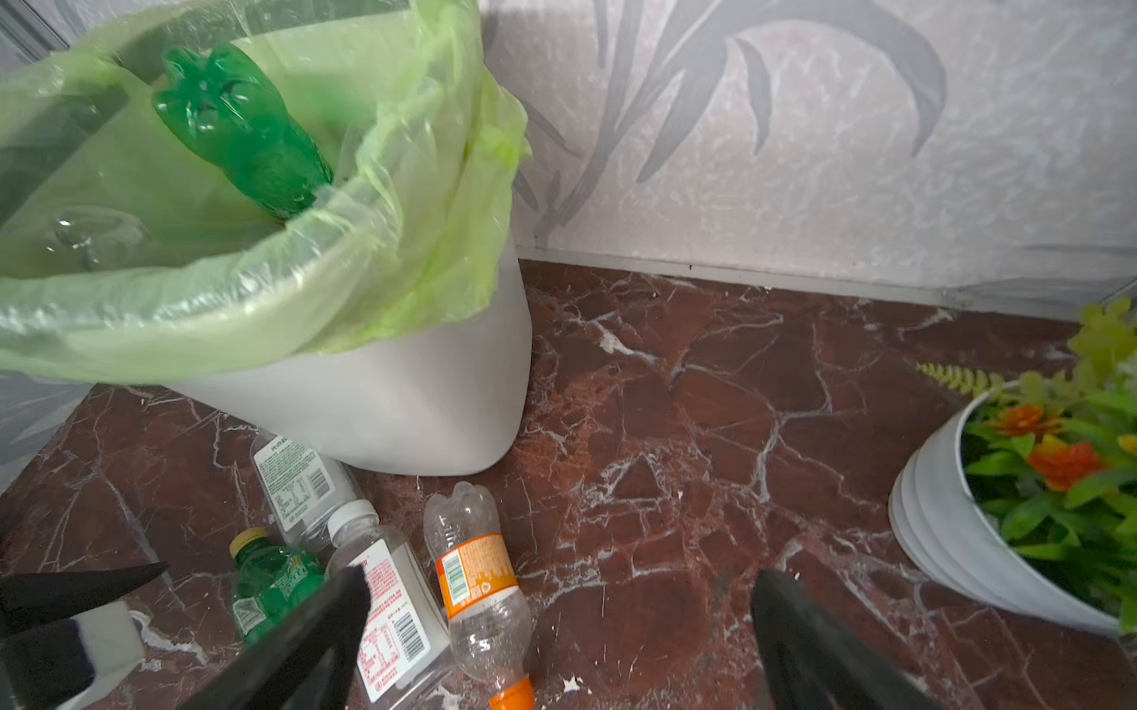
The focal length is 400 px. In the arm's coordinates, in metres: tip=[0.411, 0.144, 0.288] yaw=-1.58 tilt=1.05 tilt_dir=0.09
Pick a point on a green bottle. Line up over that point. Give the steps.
Green bottle: pixel (219, 107)
Spot straight below the gripper: (607, 620)
Gap right in the image: about -0.193 m
Gap up in the image: about 0.234 m
Image right, in the arm's axes = (cos(yaw), sin(yaw)) = (cos(-1.58), sin(-1.58)) = (-0.009, -1.000)
Image up, in the arm's axes = (-sin(yaw), cos(yaw)) = (1.000, -0.009)
Move = gap right * image right + gap up * image up = -0.193 * (-0.009, -1.000) + 0.234 * (1.000, -0.009) = (0.236, 0.191) m
Goal = tip + move = (0.411, 0.144) + (0.236, 0.191) = (0.647, 0.335) m
Distance to move = sqrt(0.236^2 + 0.191^2) = 0.304 m
Lined up to begin with (within 0.02 m)? 0.304 >= 0.02, so no
